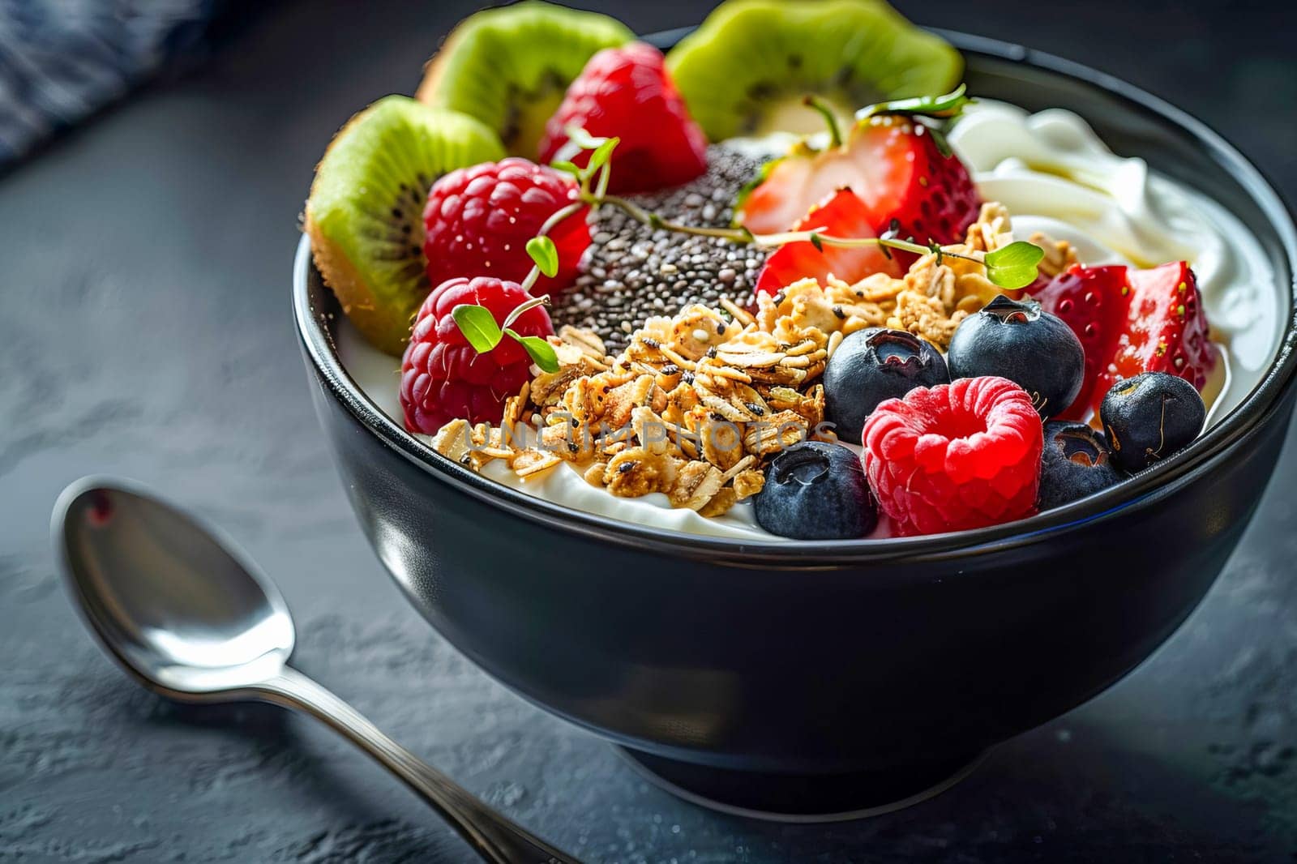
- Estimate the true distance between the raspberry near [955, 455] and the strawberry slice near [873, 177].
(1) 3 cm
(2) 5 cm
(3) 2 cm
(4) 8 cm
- (4) 8 cm
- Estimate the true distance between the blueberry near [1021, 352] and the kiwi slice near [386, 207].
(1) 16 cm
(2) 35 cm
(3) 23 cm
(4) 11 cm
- (4) 11 cm
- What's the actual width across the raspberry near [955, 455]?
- 2 cm.
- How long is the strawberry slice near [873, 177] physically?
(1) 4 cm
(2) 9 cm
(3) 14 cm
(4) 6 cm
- (1) 4 cm
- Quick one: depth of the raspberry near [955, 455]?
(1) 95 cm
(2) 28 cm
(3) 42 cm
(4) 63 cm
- (2) 28 cm
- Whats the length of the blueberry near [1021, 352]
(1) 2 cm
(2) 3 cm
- (1) 2 cm
